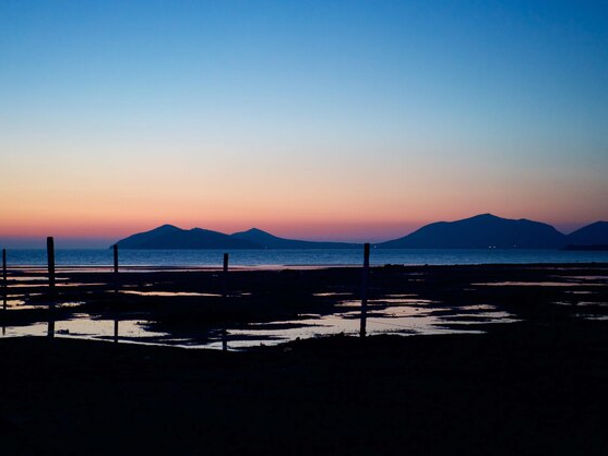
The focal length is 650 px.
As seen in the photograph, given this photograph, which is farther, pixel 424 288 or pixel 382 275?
pixel 382 275

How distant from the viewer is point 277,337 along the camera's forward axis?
20641mm

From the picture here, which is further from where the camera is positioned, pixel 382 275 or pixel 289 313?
pixel 382 275

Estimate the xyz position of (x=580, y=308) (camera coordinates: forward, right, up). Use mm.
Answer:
(30395, 12937, -3759)

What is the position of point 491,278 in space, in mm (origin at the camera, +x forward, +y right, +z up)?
(60641, 17546, -4745)

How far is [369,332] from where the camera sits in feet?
72.0

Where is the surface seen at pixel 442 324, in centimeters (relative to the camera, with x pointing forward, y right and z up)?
(2428, 519, -361)

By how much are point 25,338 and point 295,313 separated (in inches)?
498

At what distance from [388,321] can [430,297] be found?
13098 mm

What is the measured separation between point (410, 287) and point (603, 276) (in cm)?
2846

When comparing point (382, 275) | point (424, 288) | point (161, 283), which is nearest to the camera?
point (424, 288)

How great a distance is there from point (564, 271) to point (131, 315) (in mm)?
64544

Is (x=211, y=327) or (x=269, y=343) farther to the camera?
(x=211, y=327)

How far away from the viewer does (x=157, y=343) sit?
754 inches

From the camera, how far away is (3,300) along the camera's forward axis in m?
35.7

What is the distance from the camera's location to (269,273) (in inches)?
2850

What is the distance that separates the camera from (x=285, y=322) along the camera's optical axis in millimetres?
25141

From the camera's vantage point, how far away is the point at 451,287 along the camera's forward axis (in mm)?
47303

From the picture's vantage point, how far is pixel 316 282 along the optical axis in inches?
2130

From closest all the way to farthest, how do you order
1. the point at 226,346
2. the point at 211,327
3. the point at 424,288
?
the point at 226,346
the point at 211,327
the point at 424,288

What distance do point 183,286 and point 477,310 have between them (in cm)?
2612

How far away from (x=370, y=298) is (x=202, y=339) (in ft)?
61.9

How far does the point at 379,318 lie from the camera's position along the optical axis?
1056 inches
